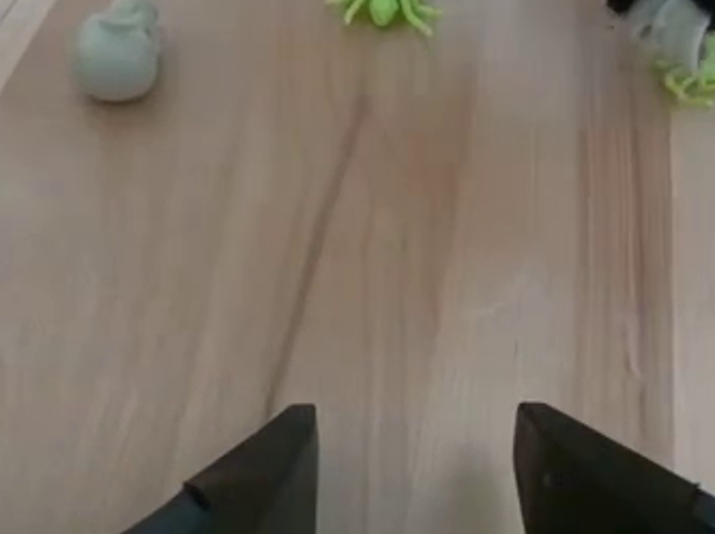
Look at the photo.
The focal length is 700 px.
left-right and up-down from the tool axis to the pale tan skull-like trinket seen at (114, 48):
left: 0.055 metres / up: 0.056 metres
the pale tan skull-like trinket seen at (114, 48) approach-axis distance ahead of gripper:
0.050 metres
